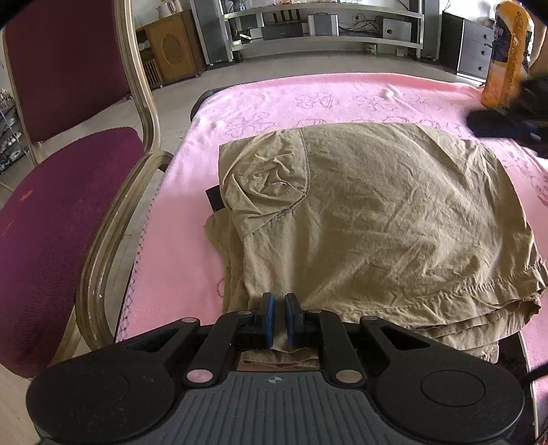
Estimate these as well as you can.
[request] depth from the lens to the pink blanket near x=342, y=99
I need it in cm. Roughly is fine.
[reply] 35
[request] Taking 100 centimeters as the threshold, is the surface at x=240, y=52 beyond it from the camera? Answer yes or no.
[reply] Yes
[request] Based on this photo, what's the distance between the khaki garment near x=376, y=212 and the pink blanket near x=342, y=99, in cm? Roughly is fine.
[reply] 28
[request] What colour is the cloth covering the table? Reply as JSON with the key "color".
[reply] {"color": "pink"}
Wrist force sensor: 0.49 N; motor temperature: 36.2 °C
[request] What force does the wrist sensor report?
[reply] 0.49 N
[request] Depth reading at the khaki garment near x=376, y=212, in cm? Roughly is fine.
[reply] 16
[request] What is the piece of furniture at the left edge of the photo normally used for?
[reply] Sitting on
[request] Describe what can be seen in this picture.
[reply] A folded khaki garment lies on a table covered with a cloth that has a floral pattern. An upholstered chair stands on the left, and black gripper parts are visible at the bottom. Shelves and other items can be seen in the background.
